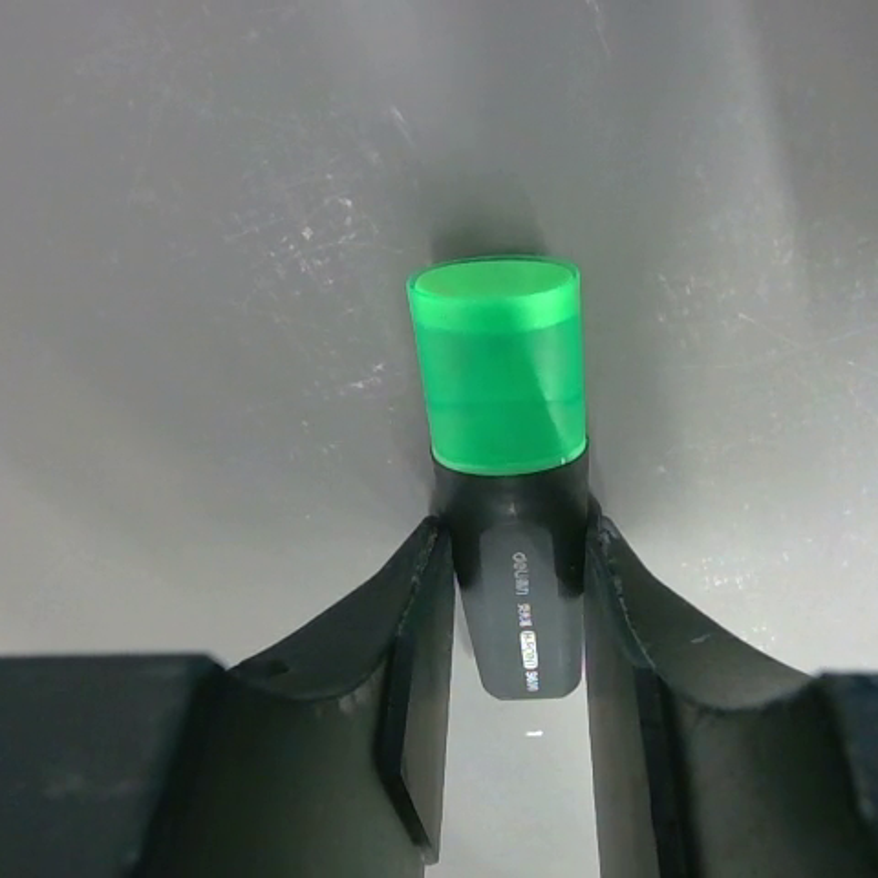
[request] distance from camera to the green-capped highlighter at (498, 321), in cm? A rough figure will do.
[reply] ~10 cm
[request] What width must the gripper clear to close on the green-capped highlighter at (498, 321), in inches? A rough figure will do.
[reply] ~1 in
